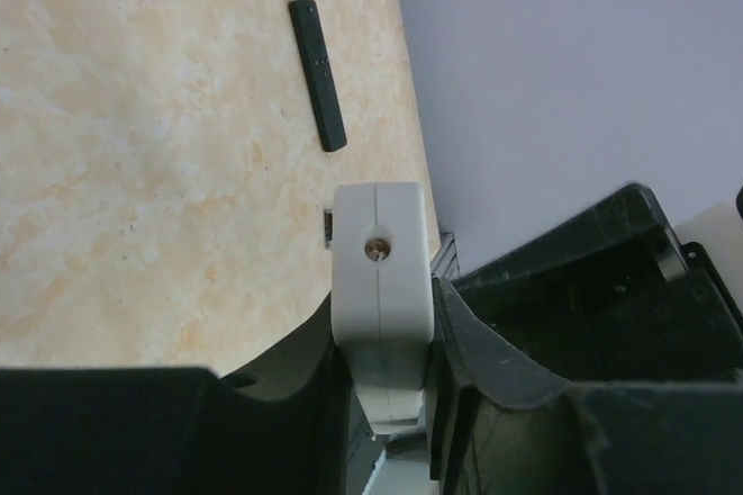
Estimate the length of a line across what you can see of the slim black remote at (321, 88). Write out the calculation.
Actual span ~ 15.0 cm
Edge pixels: (301, 0), (336, 150)
Span in the image = sqrt((336 - 301)**2 + (150 - 0)**2) = 154 px
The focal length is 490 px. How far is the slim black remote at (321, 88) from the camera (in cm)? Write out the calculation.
Distance from the camera = focal length * actual span / span in the image = 490 * 15.0 / 154 = 47.7 cm
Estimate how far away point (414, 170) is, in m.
0.767
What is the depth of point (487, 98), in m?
0.803
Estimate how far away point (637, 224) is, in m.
0.187
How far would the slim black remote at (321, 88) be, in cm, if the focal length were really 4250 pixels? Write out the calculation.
Distance from the camera = focal length * actual span / span in the image = 4250 * 15.0 / 154 = 414.0 cm
